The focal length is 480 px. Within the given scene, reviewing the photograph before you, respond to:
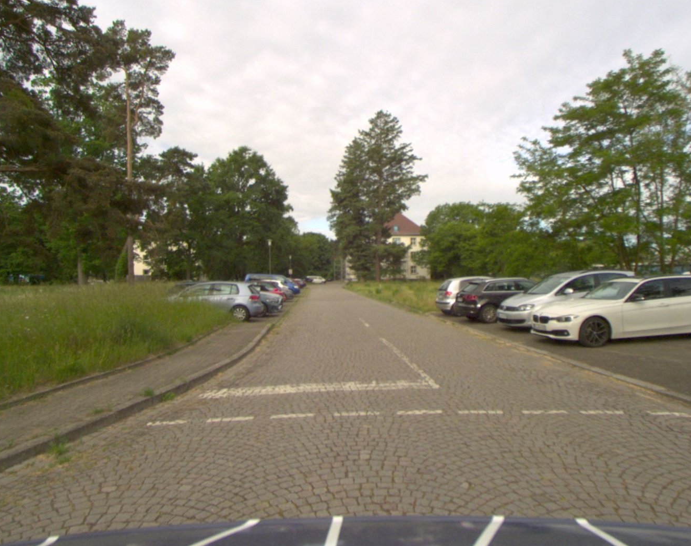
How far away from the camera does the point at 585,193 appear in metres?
22.2

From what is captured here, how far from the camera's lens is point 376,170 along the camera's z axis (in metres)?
79.1

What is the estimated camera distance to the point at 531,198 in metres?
23.4

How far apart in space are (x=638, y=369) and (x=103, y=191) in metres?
15.6

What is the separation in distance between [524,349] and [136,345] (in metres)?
8.44

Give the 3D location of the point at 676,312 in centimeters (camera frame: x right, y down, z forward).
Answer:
(696, 85, 1014)

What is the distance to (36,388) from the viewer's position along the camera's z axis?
6317 millimetres

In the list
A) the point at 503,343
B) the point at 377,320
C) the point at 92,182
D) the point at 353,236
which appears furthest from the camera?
the point at 353,236

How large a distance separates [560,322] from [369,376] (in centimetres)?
483

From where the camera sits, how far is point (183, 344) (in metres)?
10.3

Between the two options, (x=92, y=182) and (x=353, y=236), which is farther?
(x=353, y=236)

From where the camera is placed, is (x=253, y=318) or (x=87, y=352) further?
(x=253, y=318)

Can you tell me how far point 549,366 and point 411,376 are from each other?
10.4 ft

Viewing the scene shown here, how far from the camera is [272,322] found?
1776cm

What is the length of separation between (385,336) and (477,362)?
406cm

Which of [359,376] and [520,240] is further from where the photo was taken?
[520,240]

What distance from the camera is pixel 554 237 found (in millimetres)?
21275

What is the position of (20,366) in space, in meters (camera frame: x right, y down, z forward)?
(-4.47, 1.28, 6.42)

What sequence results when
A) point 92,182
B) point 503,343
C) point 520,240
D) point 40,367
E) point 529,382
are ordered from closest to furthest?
1. point 40,367
2. point 529,382
3. point 503,343
4. point 92,182
5. point 520,240

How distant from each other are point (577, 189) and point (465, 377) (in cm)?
1367

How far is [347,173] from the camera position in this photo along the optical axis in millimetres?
78602

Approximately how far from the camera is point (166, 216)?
64.2 metres

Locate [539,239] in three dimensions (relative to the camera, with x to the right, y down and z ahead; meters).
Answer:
(9.27, -1.55, 23.00)
